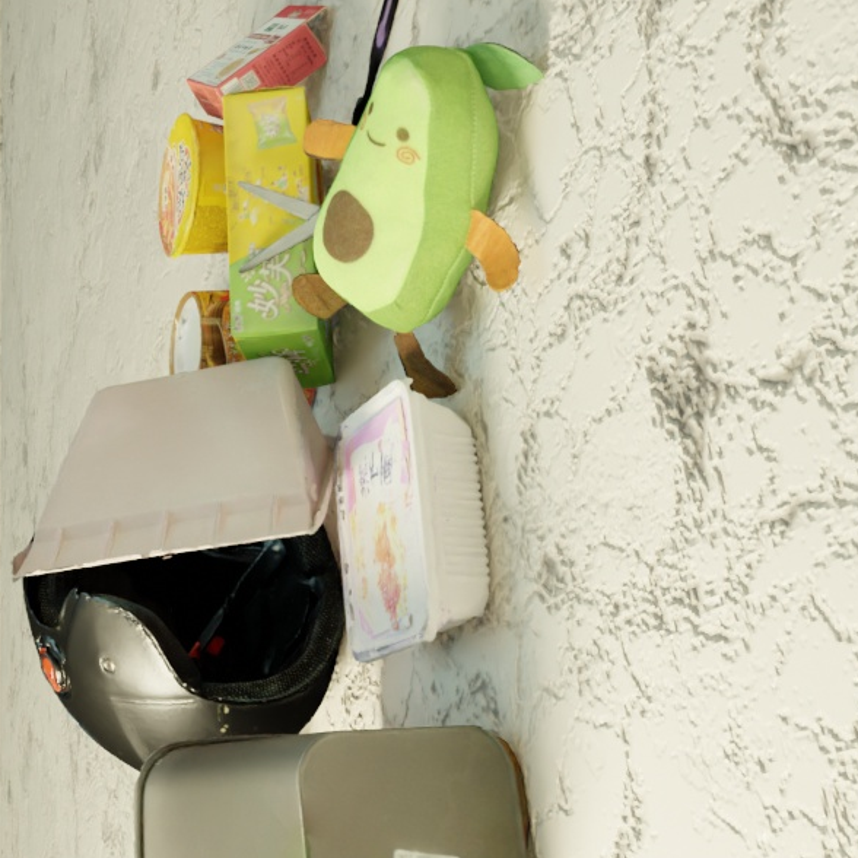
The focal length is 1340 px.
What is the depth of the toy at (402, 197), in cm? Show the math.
Endpoints: (469, 44), (429, 397)
Actual size ~ 23.7 cm
Apparent size = sqrt((469 - 429)**2 + (397 - 44)**2) = 355 px
Depth = focal length * actual size / apparent size = 1340 * 23.7 / 355 = 89.5 cm
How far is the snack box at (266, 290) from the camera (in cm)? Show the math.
Endpoints: (279, 87), (302, 385)
Actual size ~ 24.6 cm
Apparent size = sqrt((302 - 279)**2 + (385 - 87)**2) = 299 px
Depth = focal length * actual size / apparent size = 1340 * 24.6 / 299 = 110.2 cm
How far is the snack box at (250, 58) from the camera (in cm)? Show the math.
Endpoints: (198, 104), (328, 8)
Actual size ~ 15.0 cm
Apparent size = sqrt((328 - 198)**2 + (104 - 8)**2) = 162 px
Depth = focal length * actual size / apparent size = 1340 * 15.0 / 162 = 124.1 cm
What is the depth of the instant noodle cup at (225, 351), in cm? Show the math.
Endpoints: (168, 357), (317, 389)
Actual size ~ 14.0 cm
Apparent size = sqrt((317 - 168)**2 + (389 - 357)**2) = 152 px
Depth = focal length * actual size / apparent size = 1340 * 14.0 / 152 = 123.4 cm
